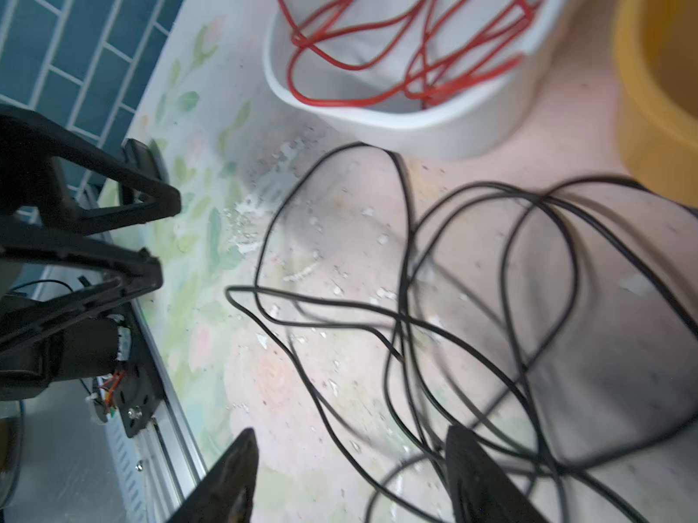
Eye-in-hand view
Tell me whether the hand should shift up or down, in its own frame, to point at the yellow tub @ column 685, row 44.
Up.
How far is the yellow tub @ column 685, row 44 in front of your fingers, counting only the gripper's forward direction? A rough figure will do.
10 centimeters.
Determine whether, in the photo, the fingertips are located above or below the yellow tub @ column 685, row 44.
Below.
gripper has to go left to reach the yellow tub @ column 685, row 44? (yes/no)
No.
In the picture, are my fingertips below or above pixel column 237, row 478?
Above.
